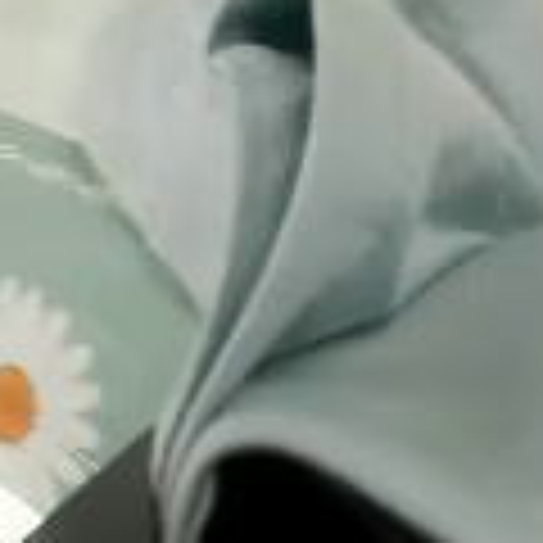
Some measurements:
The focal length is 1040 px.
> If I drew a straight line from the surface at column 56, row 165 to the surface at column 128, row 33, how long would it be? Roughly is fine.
7 cm.
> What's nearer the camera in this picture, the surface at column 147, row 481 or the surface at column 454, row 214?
The surface at column 147, row 481.
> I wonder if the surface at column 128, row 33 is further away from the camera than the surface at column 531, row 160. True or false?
True.
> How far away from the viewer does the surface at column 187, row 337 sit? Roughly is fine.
44 cm.
